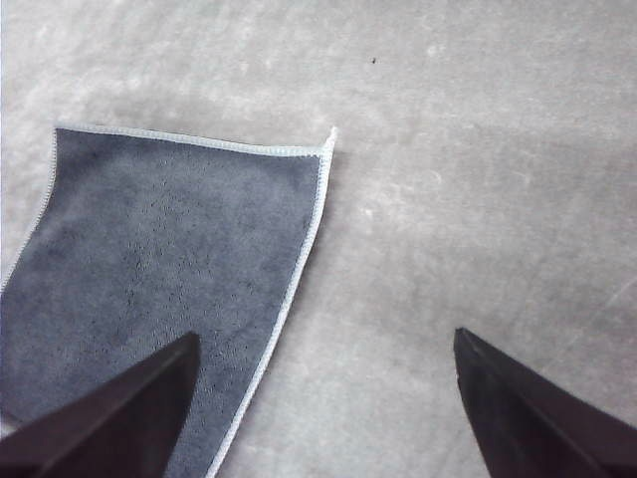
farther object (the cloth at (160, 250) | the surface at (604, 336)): The cloth at (160, 250)
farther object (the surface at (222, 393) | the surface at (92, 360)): The surface at (92, 360)
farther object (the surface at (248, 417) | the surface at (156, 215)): The surface at (156, 215)
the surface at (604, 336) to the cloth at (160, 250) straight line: 264 mm
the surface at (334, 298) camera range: 253 mm
